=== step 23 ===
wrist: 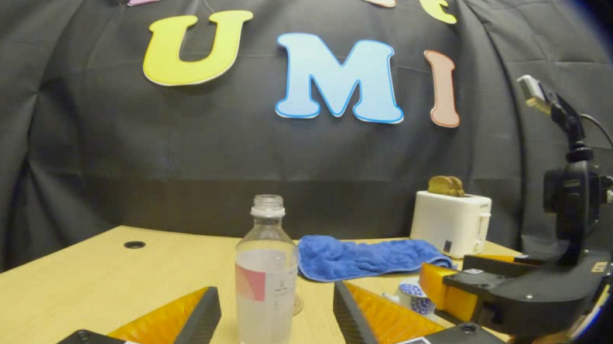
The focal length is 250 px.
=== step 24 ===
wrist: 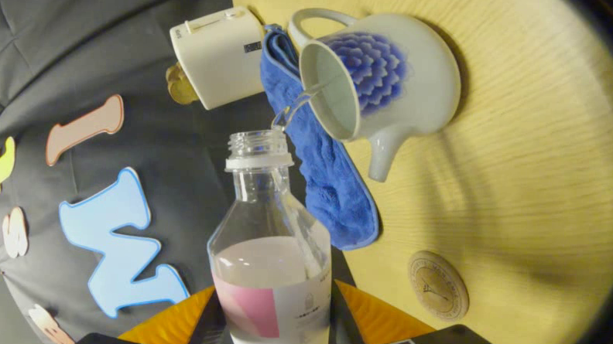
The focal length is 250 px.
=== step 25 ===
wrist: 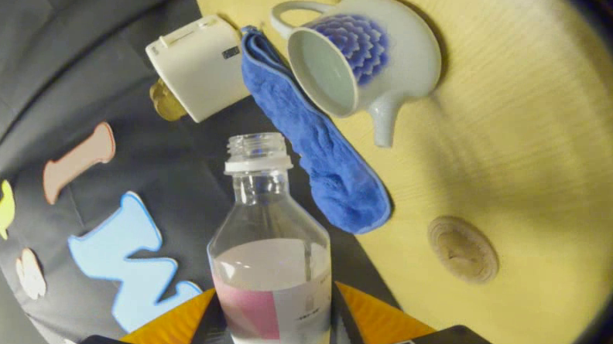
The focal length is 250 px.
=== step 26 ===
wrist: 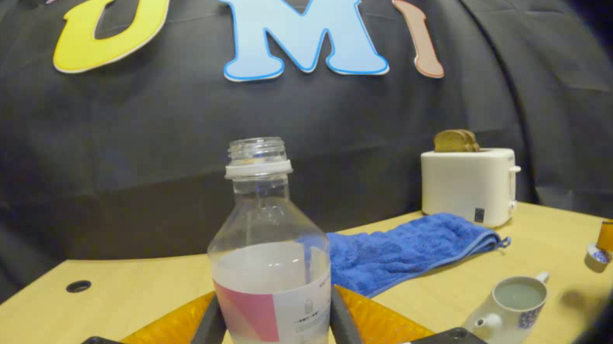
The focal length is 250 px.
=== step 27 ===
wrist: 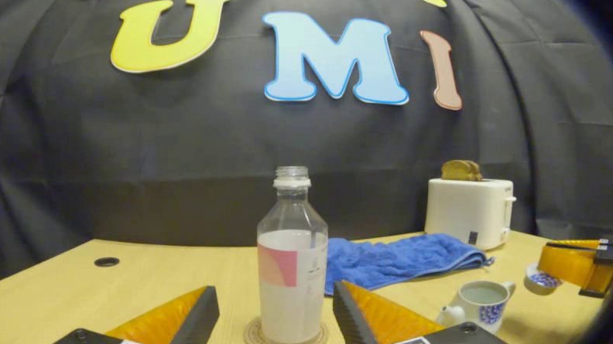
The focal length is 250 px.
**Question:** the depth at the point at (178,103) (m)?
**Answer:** 0.502

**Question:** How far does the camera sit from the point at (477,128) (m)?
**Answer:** 0.626

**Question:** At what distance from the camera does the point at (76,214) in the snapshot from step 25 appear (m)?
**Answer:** 0.381

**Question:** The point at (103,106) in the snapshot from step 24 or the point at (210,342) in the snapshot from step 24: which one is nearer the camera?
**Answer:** point at (210,342) in the snapshot from step 24

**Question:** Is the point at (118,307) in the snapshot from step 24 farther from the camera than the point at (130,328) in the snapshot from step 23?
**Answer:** Yes

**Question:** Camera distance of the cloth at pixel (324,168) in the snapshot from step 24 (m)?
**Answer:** 0.355

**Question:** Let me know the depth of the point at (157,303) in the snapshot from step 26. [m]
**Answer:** 0.245

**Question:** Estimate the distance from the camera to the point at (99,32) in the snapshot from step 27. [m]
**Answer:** 0.445

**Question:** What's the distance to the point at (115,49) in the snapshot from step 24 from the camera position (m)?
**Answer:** 0.354

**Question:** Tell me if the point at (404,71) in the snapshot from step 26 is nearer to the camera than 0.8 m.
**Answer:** Yes

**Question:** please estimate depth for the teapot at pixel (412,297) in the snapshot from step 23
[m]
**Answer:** 0.252

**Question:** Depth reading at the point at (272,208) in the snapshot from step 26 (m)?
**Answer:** 0.106

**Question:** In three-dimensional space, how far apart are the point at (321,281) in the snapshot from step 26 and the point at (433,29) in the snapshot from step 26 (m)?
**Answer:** 0.718

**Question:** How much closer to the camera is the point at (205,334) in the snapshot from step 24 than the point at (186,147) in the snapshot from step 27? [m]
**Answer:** 0.431

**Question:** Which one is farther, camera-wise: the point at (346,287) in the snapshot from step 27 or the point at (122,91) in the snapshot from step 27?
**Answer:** point at (122,91) in the snapshot from step 27

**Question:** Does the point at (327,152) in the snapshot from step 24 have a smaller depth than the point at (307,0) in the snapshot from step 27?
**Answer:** Yes

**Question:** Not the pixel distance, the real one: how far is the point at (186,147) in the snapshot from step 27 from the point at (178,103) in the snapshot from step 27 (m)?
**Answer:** 0.122

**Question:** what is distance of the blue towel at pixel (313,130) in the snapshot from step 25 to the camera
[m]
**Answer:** 0.320

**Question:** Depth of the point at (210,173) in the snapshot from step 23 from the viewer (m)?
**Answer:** 0.624

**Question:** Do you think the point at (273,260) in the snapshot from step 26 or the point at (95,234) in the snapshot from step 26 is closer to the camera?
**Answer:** point at (273,260) in the snapshot from step 26

